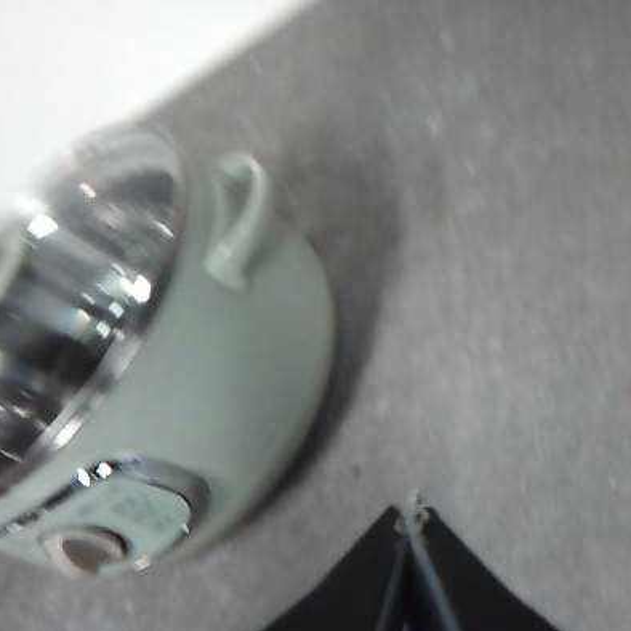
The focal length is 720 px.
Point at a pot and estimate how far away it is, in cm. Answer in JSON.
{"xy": [196, 399], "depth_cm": 35.4}
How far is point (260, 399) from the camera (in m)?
0.379
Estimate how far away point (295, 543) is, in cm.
40.2
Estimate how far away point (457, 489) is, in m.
0.359
